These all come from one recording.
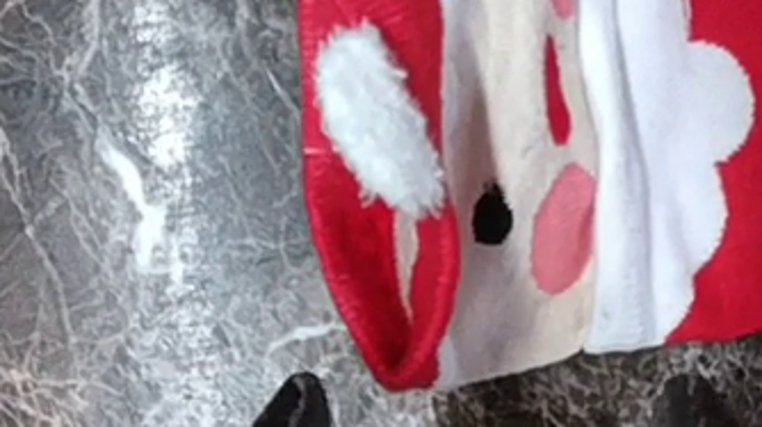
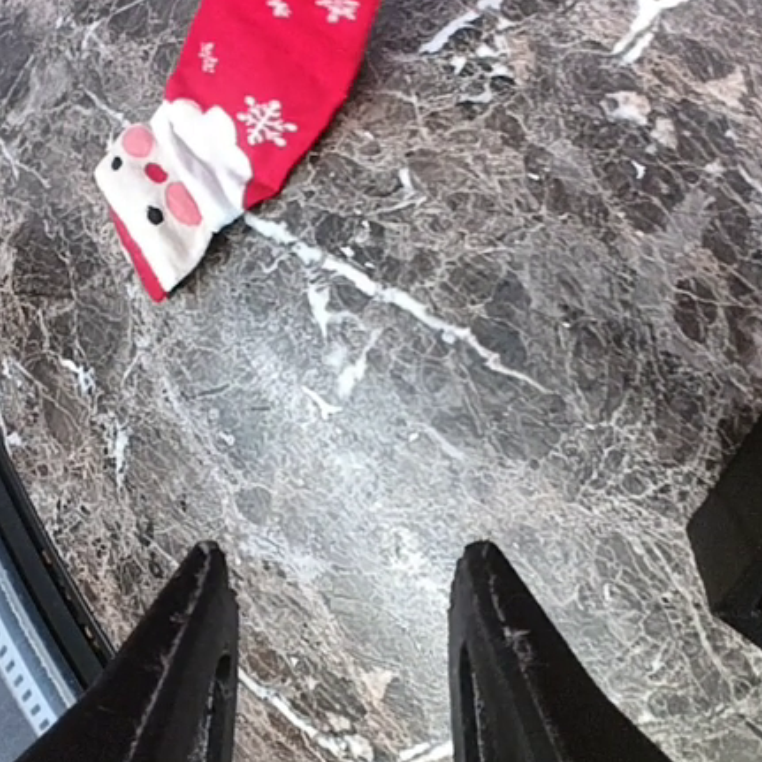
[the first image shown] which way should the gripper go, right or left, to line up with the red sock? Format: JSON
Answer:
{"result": "right"}
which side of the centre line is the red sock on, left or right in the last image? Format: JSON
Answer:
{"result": "left"}
